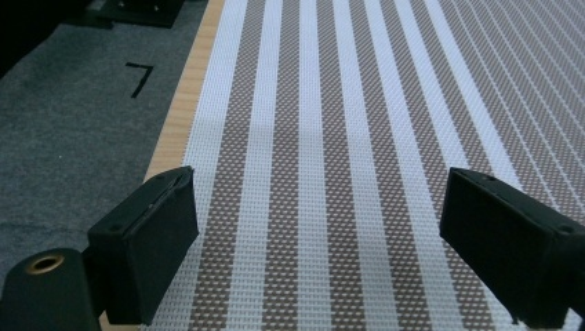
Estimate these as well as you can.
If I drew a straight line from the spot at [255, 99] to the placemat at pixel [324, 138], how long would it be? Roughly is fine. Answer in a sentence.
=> My estimate is 4 centimeters.
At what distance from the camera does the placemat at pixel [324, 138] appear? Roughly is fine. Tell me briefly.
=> Looks like 14 centimeters.
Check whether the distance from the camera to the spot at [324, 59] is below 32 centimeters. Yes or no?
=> Yes.
